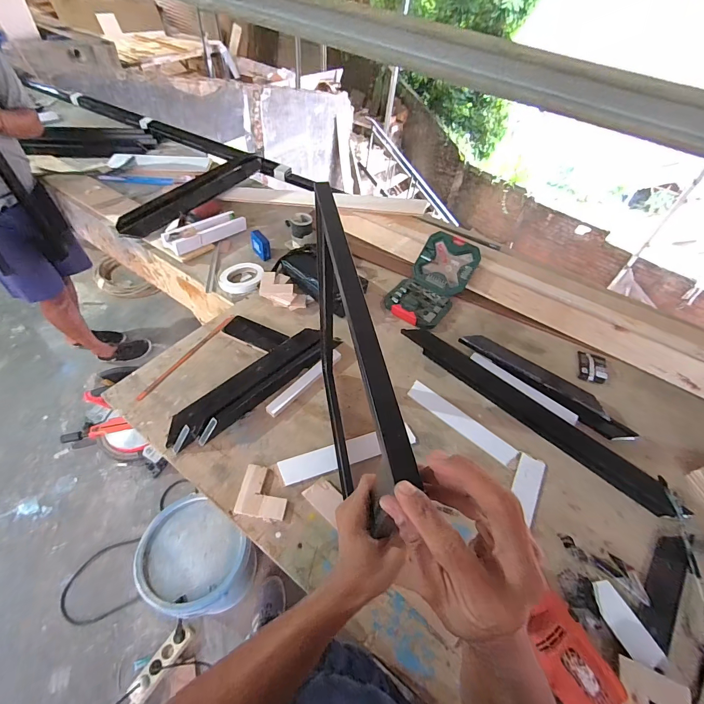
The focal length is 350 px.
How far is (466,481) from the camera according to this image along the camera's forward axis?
21.7 cm

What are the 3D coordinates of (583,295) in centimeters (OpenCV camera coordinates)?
(63.8, -15.5, 96.9)

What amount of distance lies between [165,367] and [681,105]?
109.8 centimetres

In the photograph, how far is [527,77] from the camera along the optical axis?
65.9cm

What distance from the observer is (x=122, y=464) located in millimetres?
1432

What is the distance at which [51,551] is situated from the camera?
1.24m

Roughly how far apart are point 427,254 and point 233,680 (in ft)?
3.33

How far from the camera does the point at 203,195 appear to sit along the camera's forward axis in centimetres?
127.5

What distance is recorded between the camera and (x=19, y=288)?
4.431 feet

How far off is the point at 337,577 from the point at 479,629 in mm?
206

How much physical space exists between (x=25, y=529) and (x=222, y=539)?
33.40 inches

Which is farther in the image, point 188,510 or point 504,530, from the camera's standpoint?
point 188,510

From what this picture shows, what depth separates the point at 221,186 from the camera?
4.324 ft

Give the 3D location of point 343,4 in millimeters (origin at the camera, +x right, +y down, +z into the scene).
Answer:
(-17, -718, 727)

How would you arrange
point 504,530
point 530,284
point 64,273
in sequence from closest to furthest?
1. point 504,530
2. point 530,284
3. point 64,273

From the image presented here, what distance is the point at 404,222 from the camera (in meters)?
1.13

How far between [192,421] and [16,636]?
3.633 feet

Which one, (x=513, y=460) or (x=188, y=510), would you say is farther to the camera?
(x=188, y=510)

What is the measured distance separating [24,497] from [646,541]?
1.93 metres

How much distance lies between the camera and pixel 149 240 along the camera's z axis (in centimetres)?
112.5

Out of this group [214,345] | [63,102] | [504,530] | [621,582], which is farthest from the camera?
[63,102]

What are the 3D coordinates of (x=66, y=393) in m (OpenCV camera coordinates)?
(-1.289, 0.186, 1.588)

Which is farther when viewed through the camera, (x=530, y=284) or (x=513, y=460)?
(x=530, y=284)
